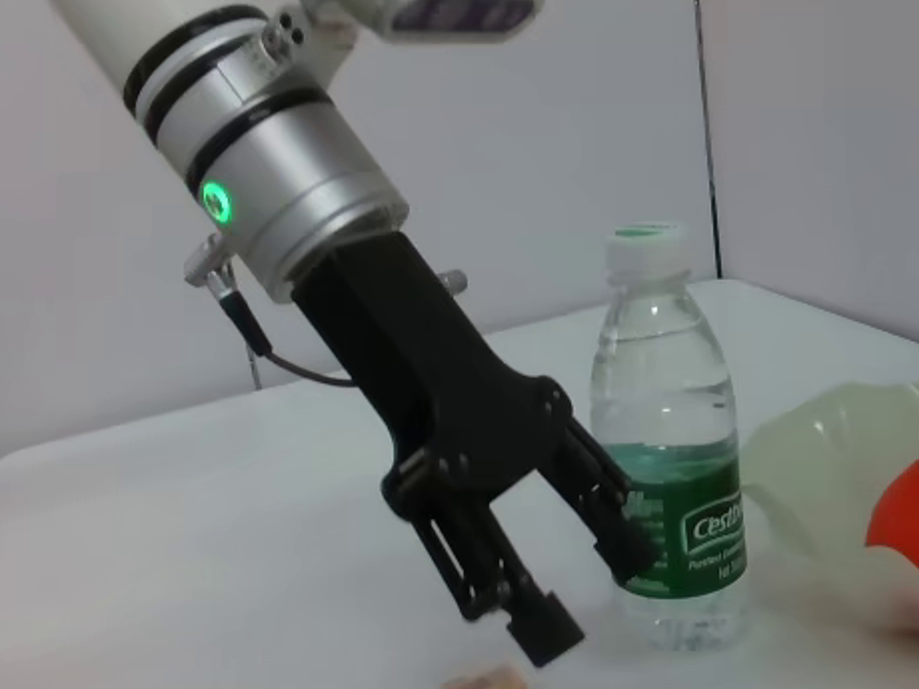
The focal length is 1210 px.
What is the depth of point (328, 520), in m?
0.683
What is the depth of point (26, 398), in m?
0.869
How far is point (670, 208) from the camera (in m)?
1.027
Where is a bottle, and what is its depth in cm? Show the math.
Position in the image: (662, 400)
Endpoints: (647, 227), (683, 650)
Apparent size = sqrt((683 - 647)^2 + (650 - 227)^2) = 425 px
Real size: about 17.8 cm
Distance = focal length * real size / apparent size = 1210 * 17.8 / 425 = 50.7 cm
